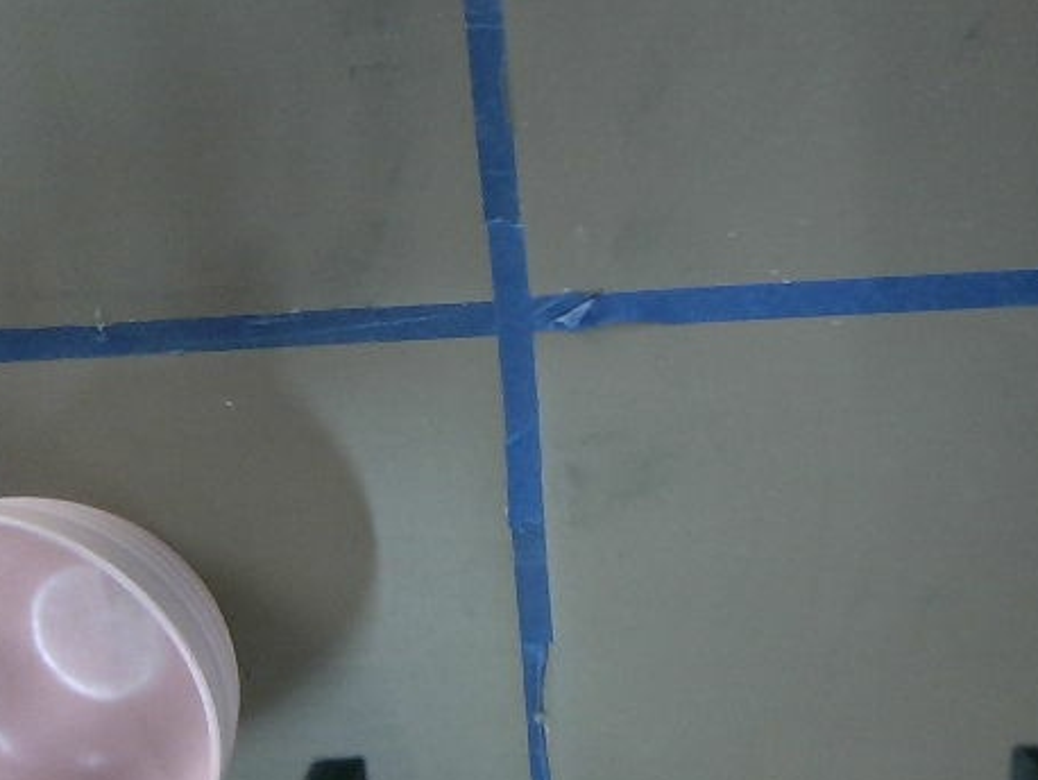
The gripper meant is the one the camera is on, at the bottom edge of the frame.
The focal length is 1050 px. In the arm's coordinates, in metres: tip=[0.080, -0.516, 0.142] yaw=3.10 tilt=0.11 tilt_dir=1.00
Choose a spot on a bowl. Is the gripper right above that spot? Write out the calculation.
Bowl: at (60, 667)
Where the gripper would land: (678, 498)
Gap right in the image ≈ -0.196 m
Gap up in the image ≈ -0.056 m
Image right, in the arm's axes = (cos(yaw), sin(yaw)) = (cos(3.10), sin(3.10)) = (-0.999, 0.042)
Image up, in the arm's axes = (-sin(yaw), cos(yaw)) = (-0.042, -0.999)
Move = gap right × image right + gap up × image up = -0.196 × (-0.999, 0.042) + (-0.056) × (-0.042, -0.999) = (0.198, 0.048) m
New position = tip + move = (0.080, -0.516) + (0.198, 0.048) = (0.278, -0.468) m
Distance to move = √(0.198² + 0.048²) = 0.204 m
Lined up (within 0.02 m)? 0.204 ≥ 0.02, so no
